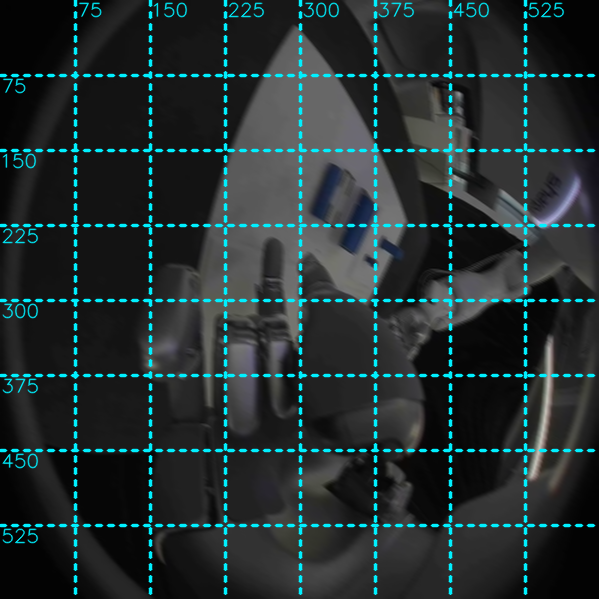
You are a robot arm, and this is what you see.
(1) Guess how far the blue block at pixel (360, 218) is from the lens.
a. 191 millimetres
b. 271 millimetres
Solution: a.
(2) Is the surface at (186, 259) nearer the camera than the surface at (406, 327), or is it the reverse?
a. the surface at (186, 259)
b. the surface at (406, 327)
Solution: a.
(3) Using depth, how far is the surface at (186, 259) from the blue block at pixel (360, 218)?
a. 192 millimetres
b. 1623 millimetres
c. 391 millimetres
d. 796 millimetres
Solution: a.
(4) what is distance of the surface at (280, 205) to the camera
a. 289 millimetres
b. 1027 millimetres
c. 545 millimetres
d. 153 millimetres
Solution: d.
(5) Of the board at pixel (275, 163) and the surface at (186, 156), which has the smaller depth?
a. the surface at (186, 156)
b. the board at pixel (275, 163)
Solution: a.
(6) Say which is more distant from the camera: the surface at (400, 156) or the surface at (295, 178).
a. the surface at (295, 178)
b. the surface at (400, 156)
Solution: b.
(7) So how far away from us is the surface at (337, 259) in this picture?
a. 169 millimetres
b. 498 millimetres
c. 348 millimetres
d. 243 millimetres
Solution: d.
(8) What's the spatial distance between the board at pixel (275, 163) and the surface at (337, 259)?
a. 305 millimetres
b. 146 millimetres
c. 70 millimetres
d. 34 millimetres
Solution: b.
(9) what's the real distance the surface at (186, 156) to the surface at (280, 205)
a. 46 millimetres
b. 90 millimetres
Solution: b.
